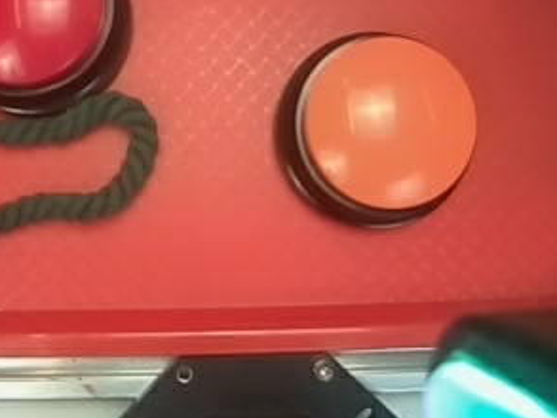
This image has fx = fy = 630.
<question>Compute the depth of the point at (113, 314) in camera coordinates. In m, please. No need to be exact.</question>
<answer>The camera is 0.27 meters from the point at (113, 314).</answer>
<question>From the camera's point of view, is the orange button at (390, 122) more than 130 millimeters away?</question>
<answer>Yes</answer>
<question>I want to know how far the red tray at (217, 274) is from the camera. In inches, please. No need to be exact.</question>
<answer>Approximately 11 inches.</answer>
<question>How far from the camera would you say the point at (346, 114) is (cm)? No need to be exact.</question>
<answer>Maybe 26 centimeters.</answer>
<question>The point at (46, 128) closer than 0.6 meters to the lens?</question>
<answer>Yes</answer>
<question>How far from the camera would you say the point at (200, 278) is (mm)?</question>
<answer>The camera is 281 millimeters from the point at (200, 278).</answer>
